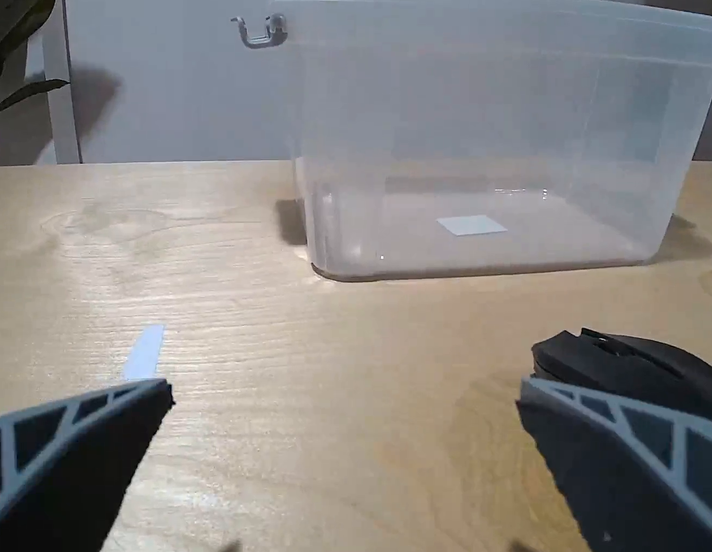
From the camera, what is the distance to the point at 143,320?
0.887 feet

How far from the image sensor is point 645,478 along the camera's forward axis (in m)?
0.071

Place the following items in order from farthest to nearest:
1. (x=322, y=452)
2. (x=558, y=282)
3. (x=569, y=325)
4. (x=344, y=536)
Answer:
(x=558, y=282) → (x=569, y=325) → (x=322, y=452) → (x=344, y=536)

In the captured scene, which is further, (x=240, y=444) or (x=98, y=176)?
(x=98, y=176)

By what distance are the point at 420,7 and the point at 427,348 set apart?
6.38 inches

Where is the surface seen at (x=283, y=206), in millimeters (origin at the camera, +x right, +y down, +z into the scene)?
(-60, -58, 437)

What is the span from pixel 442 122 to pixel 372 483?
183 millimetres

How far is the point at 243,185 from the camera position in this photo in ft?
1.587

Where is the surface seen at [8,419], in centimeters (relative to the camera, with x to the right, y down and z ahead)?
(-5.5, 2.3, 7.9)

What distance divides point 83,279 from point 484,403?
0.786 feet

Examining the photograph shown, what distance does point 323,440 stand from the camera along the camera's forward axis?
0.199 metres

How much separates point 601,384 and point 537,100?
16.3cm

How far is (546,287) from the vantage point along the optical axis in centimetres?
31.6

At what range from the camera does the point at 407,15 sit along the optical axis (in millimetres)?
237

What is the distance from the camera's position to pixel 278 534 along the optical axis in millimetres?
162

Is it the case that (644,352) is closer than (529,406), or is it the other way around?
(529,406)

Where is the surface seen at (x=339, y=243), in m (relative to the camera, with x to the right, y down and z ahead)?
(-0.009, -0.018, 0.304)

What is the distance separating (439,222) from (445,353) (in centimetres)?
8.8

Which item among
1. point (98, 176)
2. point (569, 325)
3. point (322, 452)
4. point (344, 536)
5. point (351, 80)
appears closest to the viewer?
point (344, 536)

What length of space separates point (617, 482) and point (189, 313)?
23.7 centimetres

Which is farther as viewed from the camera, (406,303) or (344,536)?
(406,303)

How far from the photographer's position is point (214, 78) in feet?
4.726

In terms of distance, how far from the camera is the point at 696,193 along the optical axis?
51.2cm
